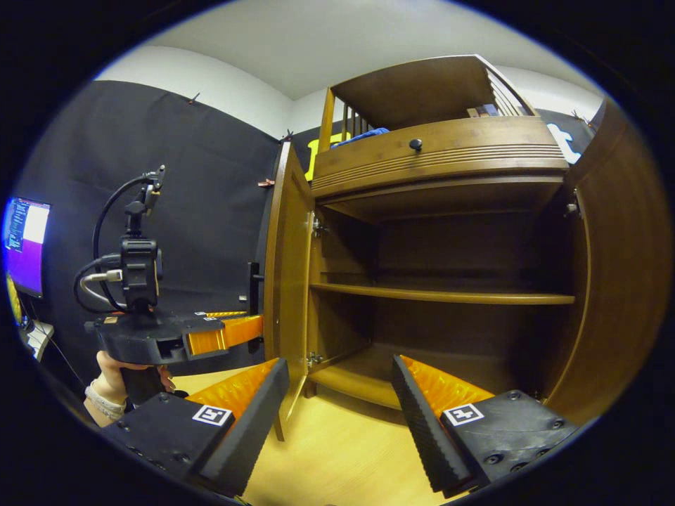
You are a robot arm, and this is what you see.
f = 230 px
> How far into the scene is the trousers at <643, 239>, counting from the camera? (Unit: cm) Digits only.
Not visible
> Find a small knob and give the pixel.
<414, 145>
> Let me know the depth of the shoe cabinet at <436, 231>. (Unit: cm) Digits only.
67.0
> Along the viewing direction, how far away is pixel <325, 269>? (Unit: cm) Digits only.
57.2
